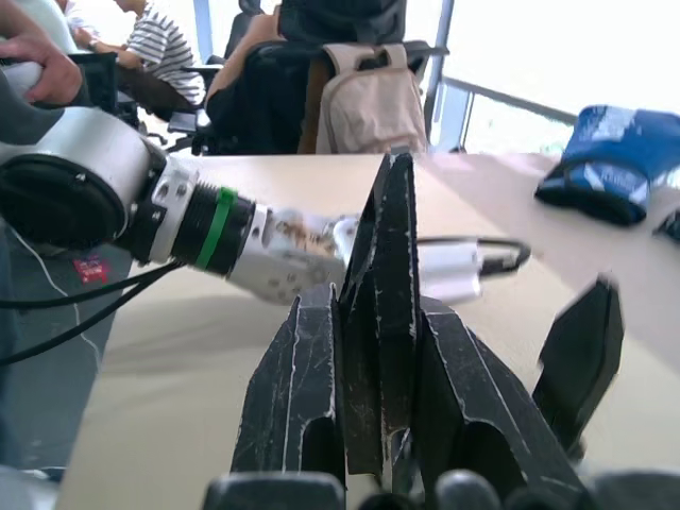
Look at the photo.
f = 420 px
Query: How far does point (656, 159) lie from the point of view of this shot?
Options: 36.3 centimeters | 97.6 centimeters | 22.2 centimeters | 59.5 centimeters
Result: 59.5 centimeters
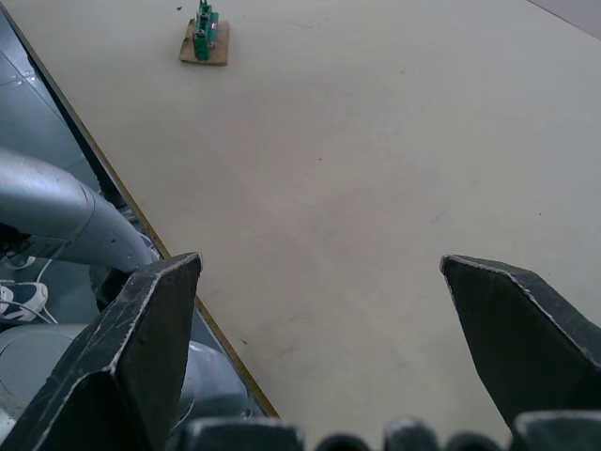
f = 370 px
Query: How far does point (418, 405) lie from the point of view of this shot?
Options: 46.4 centimeters | 20.6 centimeters | 30.9 centimeters | 13.7 centimeters
Result: 13.7 centimeters
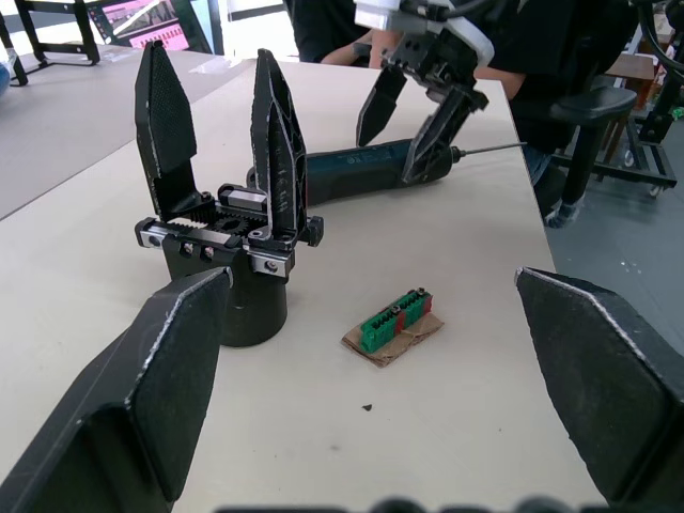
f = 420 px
Query: How far does point (351, 425) lie from the point of view of this shot?
Options: 74.3 centimeters | 37.6 centimeters | 9.6 centimeters | 19.0 centimeters
Result: 19.0 centimeters
